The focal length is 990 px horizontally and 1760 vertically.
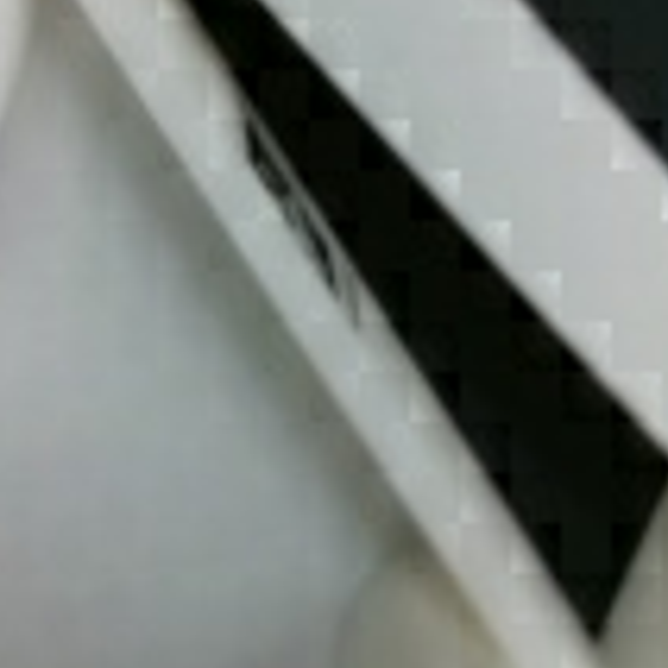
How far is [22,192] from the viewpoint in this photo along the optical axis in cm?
16.8

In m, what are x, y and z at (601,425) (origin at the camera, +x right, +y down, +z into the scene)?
(0.050, 0.010, 0.192)

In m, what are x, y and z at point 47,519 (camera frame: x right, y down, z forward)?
(-0.052, 0.019, 0.180)

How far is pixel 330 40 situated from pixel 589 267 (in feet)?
0.15

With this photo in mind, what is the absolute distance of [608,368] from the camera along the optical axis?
161mm

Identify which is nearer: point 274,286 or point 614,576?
point 274,286

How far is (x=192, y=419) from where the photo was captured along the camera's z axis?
0.18 metres

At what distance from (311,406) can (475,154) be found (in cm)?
4.6

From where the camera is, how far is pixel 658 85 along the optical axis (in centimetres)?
18.1

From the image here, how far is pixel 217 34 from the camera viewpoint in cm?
16.9

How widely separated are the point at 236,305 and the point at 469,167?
0.05 meters

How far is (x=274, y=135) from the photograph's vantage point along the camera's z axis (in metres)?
0.17

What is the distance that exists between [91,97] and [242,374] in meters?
0.04

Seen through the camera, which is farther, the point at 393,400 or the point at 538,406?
the point at 538,406

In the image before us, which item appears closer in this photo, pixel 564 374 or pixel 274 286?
pixel 274 286

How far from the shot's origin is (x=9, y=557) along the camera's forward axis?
180 mm

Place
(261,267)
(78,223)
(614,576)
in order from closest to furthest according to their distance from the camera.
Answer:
(261,267), (78,223), (614,576)

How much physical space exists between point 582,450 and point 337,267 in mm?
55

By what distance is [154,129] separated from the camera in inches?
6.65

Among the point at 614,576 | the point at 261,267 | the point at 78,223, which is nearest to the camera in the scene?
the point at 261,267

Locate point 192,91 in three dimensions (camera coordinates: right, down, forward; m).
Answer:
(-0.021, -0.020, 0.144)

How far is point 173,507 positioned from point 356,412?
0.141ft

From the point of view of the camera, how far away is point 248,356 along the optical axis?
17.9cm
